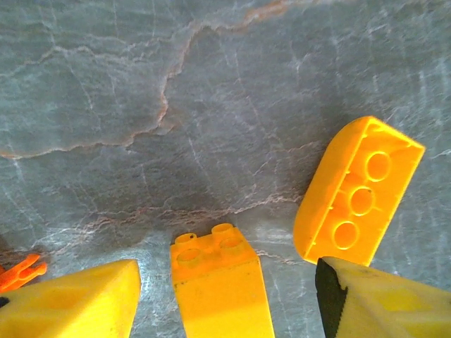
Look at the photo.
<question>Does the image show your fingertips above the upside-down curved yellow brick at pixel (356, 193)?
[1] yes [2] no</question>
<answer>2</answer>
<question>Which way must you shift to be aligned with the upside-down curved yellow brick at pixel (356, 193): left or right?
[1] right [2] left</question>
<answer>1</answer>
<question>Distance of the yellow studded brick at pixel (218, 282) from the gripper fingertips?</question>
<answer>6 mm</answer>
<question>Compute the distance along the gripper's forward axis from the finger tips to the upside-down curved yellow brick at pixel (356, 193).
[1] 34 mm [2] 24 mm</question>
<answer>1</answer>
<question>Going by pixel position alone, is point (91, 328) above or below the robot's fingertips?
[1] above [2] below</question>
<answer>2</answer>
